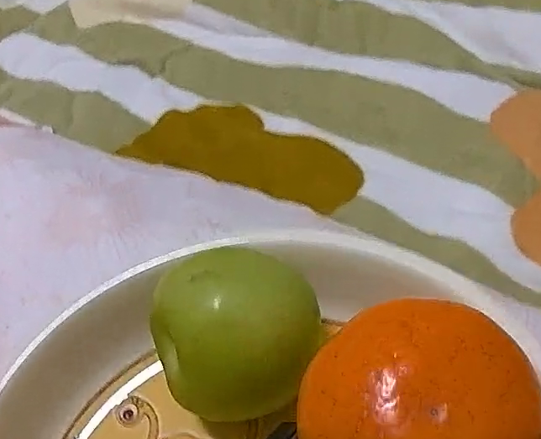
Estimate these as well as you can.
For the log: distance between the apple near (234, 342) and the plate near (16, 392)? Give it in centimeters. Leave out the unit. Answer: 8.7
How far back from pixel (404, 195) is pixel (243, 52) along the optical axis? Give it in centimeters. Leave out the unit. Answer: 20.6
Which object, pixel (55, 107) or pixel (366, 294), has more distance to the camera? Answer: pixel (55, 107)
